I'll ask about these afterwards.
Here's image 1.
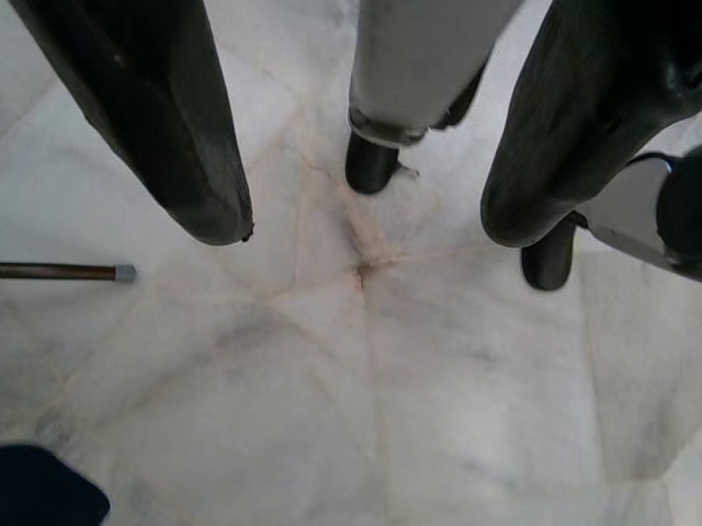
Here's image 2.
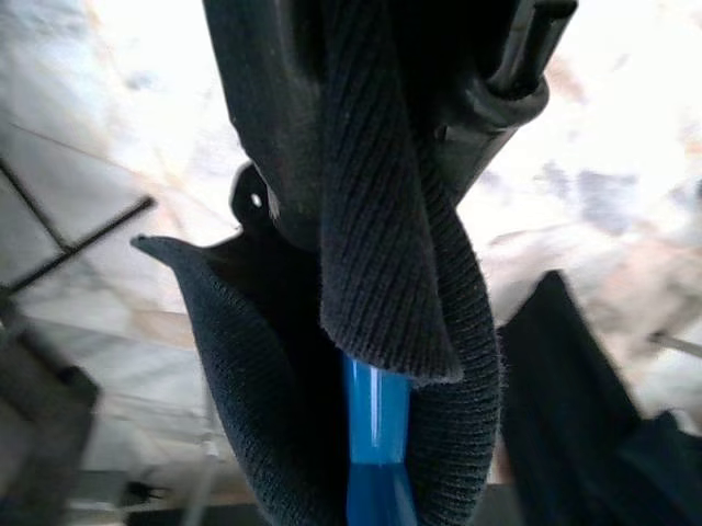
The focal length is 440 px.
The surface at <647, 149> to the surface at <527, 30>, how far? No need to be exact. About 38 inches.
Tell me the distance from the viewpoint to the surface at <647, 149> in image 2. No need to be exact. About 33 inches.
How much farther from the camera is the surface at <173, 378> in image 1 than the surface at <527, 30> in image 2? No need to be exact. 21 inches.
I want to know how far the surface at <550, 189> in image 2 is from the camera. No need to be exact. About 35 inches.
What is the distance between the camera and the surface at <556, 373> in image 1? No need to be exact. About 24 inches.
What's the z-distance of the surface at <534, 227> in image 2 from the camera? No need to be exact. About 37 inches.
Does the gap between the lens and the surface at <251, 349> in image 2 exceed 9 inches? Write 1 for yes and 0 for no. 0
